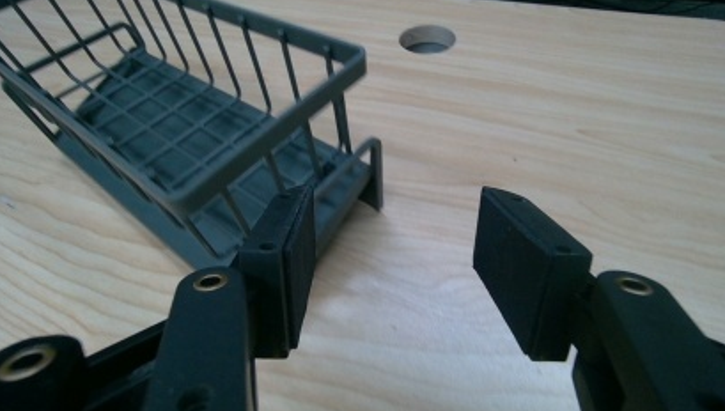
| the point at 644,158 depth estimate | 0.233 meters |
| the point at 447,385 depth estimate | 0.167 meters |
| the point at 422,268 depth estimate | 0.201 meters |
| the point at 667,142 depth estimate | 0.240 meters |
| the point at 319,275 depth estimate | 0.205 meters |
| the point at 449,257 depth estimate | 0.204 meters |
